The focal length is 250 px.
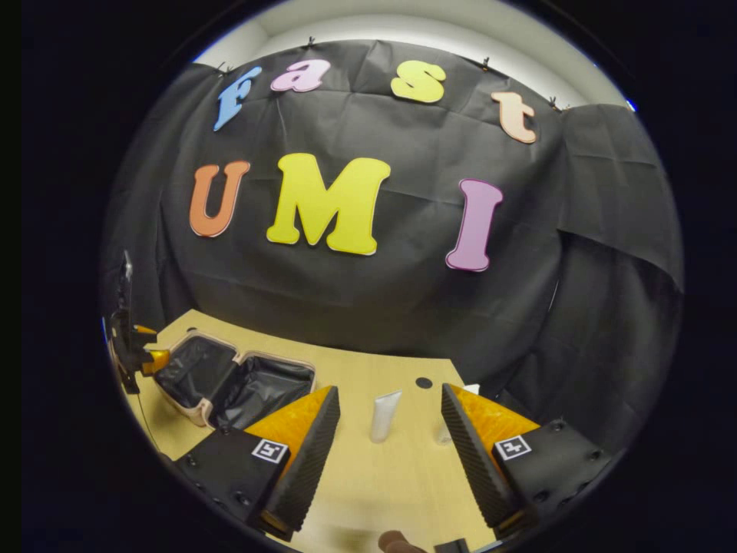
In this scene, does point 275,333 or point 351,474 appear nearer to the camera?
point 351,474

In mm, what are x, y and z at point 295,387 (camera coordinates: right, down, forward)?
(-195, 316, 571)

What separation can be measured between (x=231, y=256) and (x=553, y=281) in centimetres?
119.1

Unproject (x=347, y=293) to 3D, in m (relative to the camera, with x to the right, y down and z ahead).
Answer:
(-0.065, 0.059, 0.782)

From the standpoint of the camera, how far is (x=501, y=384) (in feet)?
2.984

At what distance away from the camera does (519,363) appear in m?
0.886

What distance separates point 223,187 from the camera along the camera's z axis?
717 millimetres

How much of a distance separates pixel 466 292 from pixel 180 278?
3.565 ft

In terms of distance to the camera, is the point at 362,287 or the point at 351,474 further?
the point at 362,287

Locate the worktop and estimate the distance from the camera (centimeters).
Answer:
(390,476), 36.1 centimeters

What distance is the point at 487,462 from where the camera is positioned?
0.194 ft

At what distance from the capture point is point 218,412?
420 millimetres

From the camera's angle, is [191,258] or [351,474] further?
[191,258]

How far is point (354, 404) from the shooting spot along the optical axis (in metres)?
0.598

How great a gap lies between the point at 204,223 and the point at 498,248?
102.3cm

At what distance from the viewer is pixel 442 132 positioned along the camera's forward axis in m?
0.653

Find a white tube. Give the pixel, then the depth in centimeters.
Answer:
(385,415), 40.9 centimeters

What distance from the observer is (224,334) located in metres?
0.803

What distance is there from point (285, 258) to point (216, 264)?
0.958 feet
